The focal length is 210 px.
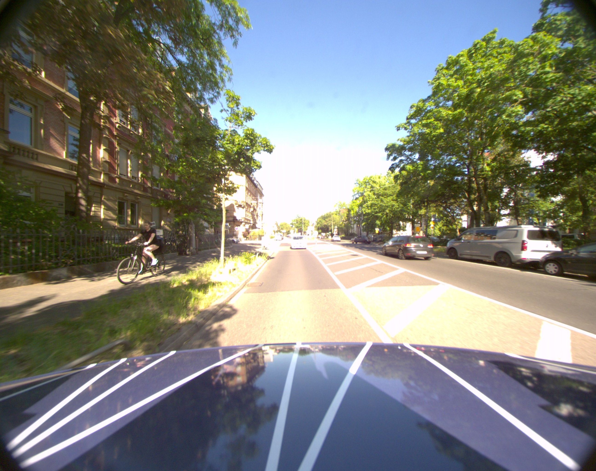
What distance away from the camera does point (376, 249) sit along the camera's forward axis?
69.1 ft

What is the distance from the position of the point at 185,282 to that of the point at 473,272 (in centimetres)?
1050

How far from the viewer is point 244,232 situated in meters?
46.7

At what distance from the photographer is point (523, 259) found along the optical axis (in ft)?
30.5

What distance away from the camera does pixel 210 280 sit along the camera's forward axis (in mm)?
6706

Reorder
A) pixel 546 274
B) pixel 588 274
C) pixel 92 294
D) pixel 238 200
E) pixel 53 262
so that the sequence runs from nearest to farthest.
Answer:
pixel 92 294, pixel 53 262, pixel 588 274, pixel 546 274, pixel 238 200

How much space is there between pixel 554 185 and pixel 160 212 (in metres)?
31.8

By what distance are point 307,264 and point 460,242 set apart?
31.4 feet

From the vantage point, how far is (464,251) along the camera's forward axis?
40.6 ft

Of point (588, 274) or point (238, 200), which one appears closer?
point (588, 274)

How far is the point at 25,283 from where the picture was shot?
16.6ft

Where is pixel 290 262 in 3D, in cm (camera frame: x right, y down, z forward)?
(-50, 149, 1261)

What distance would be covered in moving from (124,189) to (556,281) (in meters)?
22.5

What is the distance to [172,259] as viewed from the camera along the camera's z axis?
35.1ft

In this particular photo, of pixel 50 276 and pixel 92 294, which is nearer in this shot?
pixel 92 294

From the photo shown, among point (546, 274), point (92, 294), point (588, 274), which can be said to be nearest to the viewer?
point (92, 294)

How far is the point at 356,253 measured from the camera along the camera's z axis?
16.3 metres

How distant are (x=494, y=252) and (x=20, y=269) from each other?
17605 mm

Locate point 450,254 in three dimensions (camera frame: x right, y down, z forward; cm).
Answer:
(973, 106, 1348)

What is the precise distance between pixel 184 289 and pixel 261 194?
2724 inches

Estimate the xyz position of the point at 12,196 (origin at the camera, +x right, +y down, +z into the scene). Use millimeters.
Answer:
(-8589, -1224, 6278)

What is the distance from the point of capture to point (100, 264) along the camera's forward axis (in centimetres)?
716

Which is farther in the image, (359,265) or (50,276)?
(359,265)
